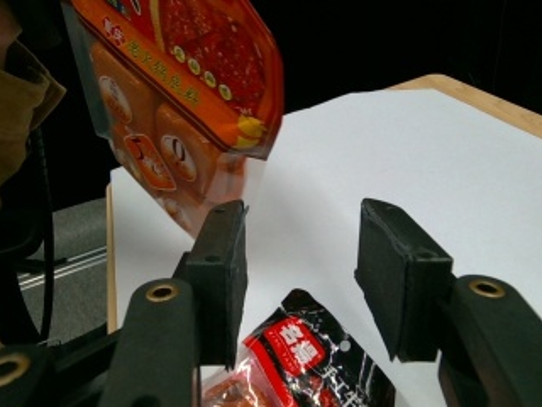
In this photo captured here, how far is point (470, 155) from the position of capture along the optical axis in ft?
1.42

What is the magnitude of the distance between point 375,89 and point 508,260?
4.180 feet

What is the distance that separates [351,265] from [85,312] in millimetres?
1117

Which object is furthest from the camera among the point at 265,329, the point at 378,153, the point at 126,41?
the point at 378,153

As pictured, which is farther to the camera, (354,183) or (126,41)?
(354,183)

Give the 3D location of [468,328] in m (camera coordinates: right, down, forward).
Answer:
(0.032, 0.020, 0.060)

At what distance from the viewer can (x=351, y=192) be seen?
0.41 metres

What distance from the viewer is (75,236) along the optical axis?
4.823ft

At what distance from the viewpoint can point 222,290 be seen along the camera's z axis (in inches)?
2.80

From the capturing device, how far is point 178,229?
405mm

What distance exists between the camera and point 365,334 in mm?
281

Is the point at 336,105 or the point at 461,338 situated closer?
the point at 461,338

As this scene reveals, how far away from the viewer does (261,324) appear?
289 millimetres

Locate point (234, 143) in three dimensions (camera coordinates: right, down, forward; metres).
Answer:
(-0.019, -0.032, 0.194)

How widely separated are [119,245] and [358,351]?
278mm

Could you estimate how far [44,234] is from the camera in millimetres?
441

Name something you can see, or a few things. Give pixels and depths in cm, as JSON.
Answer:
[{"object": "held orange packet", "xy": [193, 77], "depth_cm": 19.1}, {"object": "red packet", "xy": [312, 356], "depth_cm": 26.3}]

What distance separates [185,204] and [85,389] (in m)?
0.20
